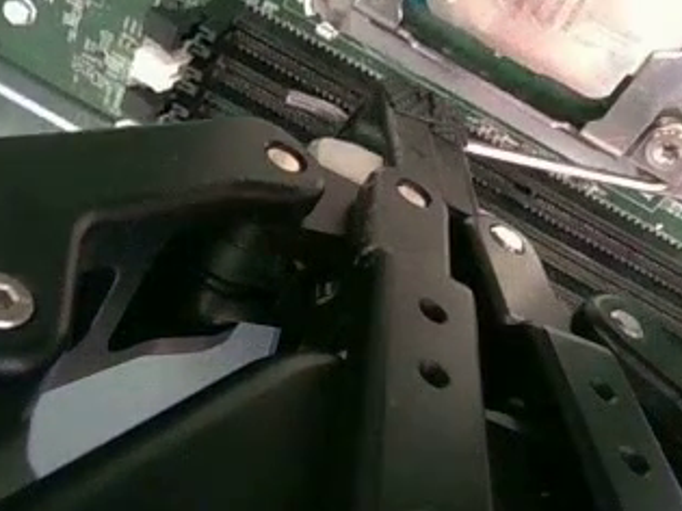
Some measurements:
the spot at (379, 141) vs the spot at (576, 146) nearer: the spot at (379, 141)
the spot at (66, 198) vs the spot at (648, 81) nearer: the spot at (66, 198)
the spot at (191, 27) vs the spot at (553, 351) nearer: the spot at (553, 351)
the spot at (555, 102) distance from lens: 16.0 cm
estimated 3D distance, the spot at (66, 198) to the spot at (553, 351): 5.5 cm
